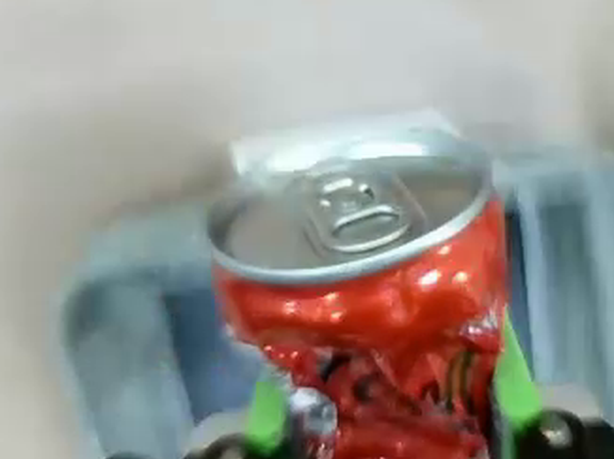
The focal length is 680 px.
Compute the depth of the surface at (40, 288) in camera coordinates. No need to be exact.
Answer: 0.34 m
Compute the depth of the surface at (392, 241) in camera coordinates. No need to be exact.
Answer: 0.11 m
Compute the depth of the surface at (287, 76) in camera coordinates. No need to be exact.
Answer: 0.34 m
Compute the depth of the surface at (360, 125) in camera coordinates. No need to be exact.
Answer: 0.36 m
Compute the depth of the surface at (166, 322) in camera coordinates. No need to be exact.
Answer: 0.35 m
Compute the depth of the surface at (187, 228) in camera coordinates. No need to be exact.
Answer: 0.29 m
